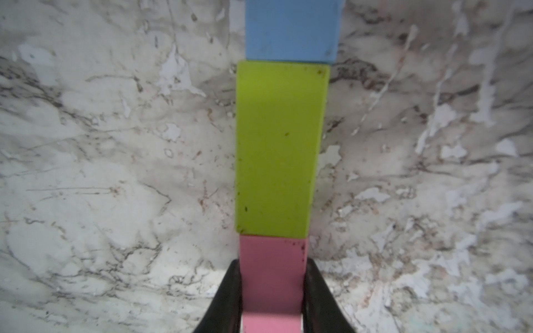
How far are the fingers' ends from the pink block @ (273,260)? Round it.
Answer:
2 centimeters.
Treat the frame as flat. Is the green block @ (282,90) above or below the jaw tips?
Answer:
Above.
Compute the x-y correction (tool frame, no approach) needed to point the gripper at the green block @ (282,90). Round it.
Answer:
0 centimeters to the right, then 8 centimeters up.
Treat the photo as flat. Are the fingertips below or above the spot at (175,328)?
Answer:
Above.
